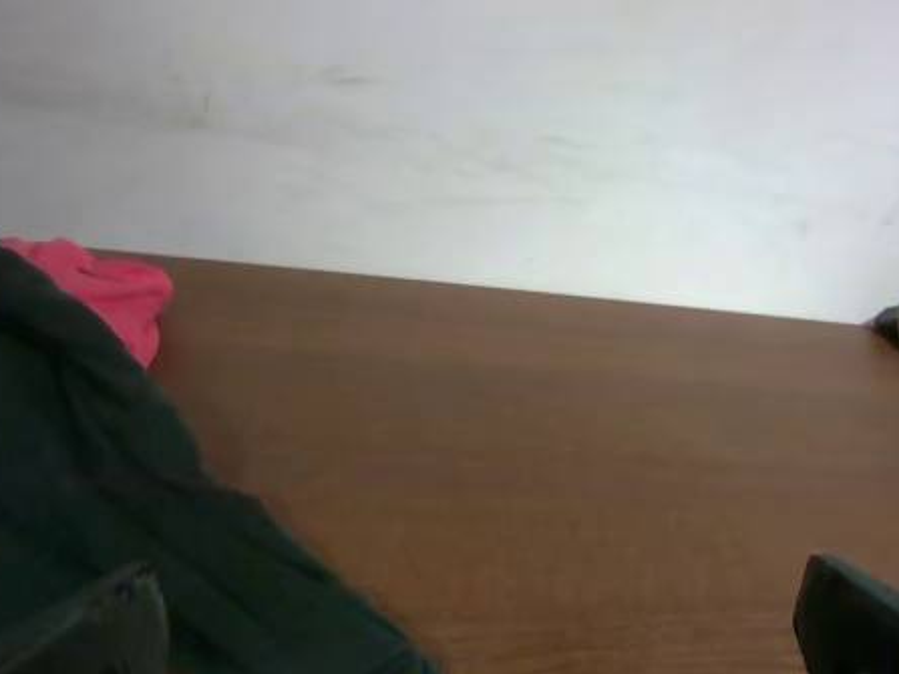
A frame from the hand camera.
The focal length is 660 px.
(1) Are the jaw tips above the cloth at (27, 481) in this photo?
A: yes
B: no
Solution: B
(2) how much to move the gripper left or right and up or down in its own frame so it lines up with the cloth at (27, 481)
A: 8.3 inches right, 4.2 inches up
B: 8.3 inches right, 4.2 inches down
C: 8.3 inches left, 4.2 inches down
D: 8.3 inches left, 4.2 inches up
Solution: C
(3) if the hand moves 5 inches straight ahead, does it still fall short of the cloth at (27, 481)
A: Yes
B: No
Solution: A
